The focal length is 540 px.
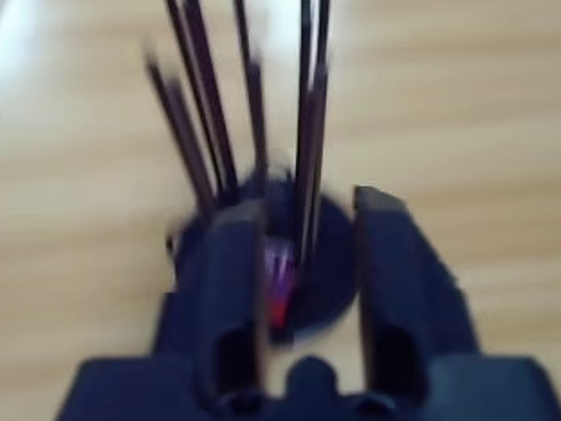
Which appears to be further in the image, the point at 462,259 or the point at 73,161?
the point at 73,161

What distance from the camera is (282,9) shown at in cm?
40.3

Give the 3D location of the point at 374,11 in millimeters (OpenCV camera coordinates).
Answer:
(70, -148, 403)

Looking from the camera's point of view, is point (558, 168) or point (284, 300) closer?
point (284, 300)

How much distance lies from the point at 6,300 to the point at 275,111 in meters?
0.20

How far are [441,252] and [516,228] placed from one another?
2.04 inches

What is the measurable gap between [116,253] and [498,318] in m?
0.23

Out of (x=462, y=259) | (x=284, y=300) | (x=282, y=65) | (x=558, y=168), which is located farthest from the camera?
(x=282, y=65)

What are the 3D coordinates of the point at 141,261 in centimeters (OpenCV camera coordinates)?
(-8.1, 3.0, 31.8)

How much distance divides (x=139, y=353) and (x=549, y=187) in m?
0.27

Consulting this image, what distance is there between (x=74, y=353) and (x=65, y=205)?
0.09 meters

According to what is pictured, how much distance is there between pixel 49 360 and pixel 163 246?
0.09 metres

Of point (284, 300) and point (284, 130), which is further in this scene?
point (284, 130)

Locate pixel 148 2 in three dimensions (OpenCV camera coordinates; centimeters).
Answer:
(-9.6, -15.2, 40.6)

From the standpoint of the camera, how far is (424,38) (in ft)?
1.28

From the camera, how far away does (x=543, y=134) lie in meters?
0.35

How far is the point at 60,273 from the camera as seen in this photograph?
0.32m

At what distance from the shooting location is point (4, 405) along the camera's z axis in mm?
284

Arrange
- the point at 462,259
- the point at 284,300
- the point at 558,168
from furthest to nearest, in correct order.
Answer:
the point at 558,168
the point at 462,259
the point at 284,300

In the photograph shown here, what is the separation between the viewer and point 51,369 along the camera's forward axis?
11.47 inches

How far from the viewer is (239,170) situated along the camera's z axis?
13.49 inches

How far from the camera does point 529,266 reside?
314 millimetres

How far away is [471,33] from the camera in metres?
0.39
